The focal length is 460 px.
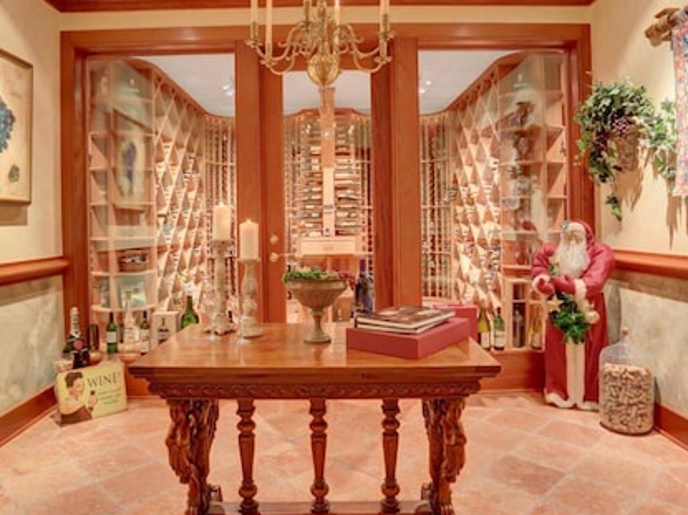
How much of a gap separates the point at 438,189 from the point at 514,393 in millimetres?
1466

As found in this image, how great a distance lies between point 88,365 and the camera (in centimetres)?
296

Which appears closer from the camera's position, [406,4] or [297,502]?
[297,502]

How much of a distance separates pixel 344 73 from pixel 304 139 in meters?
0.52

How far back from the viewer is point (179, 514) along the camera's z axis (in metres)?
1.88

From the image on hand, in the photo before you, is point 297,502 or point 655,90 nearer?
point 297,502

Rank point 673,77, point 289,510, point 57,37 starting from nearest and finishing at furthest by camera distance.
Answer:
1. point 289,510
2. point 673,77
3. point 57,37

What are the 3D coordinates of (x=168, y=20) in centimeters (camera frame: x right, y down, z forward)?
(-117, -158, 297)

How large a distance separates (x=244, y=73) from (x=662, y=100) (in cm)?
246

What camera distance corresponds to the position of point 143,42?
9.79 feet

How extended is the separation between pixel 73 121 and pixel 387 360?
275 centimetres

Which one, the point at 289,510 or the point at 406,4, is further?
the point at 406,4

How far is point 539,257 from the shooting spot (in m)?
2.83

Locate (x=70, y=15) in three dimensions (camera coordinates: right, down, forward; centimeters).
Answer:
(-182, -161, 295)

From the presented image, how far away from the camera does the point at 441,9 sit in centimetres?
298

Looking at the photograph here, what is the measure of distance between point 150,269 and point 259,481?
1.81 m

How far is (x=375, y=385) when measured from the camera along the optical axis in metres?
1.41

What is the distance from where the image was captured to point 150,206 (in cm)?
330

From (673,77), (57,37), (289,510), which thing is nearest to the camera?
(289,510)

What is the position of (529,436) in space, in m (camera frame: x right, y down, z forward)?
(0.99, 0.95, 2.53)

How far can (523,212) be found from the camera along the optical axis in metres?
3.24

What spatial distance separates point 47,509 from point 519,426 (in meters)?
2.31

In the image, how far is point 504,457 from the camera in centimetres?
230
